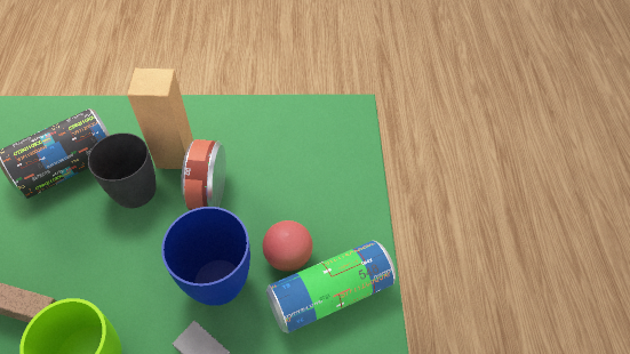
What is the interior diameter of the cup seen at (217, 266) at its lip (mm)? 80 millimeters.
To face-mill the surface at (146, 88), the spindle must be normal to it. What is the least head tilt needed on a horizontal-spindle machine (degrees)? 90 degrees.
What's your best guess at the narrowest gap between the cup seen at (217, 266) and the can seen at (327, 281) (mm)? 24 millimeters.
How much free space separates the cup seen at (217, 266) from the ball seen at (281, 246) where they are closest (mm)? 20 millimeters.
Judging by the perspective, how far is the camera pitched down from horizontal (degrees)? 57 degrees.
